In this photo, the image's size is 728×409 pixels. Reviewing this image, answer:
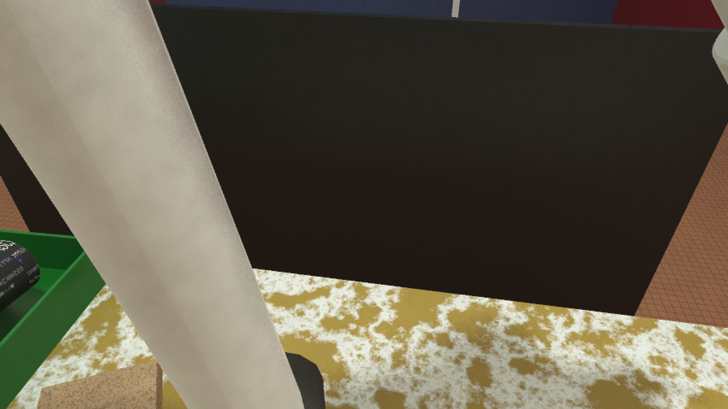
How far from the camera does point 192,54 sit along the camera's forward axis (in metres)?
0.899

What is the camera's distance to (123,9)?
7.79 inches

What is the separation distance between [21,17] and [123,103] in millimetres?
45

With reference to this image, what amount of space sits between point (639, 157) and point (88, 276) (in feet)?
3.079

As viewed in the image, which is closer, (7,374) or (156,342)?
(156,342)

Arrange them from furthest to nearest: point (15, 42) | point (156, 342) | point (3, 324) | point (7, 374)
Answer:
point (3, 324), point (7, 374), point (156, 342), point (15, 42)

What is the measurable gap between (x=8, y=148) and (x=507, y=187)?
3.682ft

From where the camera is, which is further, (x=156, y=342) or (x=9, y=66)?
(x=156, y=342)

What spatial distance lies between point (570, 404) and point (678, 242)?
156.5 centimetres

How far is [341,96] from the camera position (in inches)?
35.27

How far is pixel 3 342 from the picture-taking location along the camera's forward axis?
1.921 ft

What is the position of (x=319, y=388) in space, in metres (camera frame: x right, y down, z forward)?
(-0.042, 0.174, 0.456)

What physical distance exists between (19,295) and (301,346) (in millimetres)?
401

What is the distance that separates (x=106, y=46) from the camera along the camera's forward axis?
195mm

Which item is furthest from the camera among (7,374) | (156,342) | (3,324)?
(3,324)

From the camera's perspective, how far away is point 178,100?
0.235m

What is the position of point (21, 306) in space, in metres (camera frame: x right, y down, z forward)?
(-0.517, 0.154, 0.728)

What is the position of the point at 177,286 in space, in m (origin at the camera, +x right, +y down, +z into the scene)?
(-0.101, 0.044, 0.262)

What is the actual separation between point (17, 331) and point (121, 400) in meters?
0.166

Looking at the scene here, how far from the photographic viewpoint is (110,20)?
19.4 cm

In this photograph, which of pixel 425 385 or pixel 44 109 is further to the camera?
pixel 425 385

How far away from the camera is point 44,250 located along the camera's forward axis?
0.771 m

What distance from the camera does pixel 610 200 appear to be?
92.2 cm
